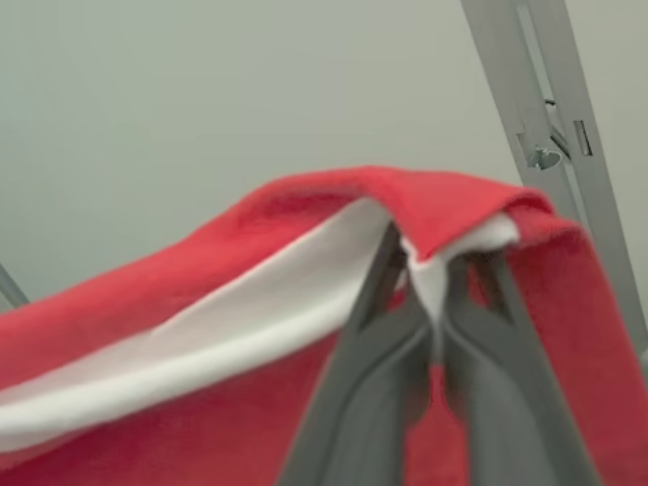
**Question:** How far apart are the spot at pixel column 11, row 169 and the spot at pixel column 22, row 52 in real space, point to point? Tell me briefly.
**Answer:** Roughly 208 millimetres.

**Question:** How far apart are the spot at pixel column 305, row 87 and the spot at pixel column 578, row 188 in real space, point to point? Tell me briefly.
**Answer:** Roughly 267 millimetres.

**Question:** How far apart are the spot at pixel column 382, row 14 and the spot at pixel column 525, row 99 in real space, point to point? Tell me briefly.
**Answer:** Roughly 137 millimetres.

